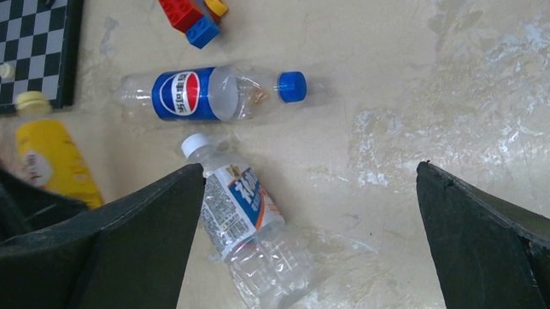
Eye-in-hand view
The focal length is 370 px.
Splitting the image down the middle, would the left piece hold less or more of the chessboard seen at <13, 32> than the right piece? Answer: More.
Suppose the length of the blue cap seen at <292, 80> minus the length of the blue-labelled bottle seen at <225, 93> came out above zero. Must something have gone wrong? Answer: Yes.
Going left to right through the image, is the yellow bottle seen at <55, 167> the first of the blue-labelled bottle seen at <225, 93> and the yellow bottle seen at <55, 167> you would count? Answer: Yes.
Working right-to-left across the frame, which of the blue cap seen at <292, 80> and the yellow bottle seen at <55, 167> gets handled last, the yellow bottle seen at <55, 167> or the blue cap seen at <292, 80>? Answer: The yellow bottle.
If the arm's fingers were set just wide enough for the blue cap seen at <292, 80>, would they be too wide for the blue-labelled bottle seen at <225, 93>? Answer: No.
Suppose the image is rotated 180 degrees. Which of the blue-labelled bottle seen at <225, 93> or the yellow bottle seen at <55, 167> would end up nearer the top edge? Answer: The yellow bottle.
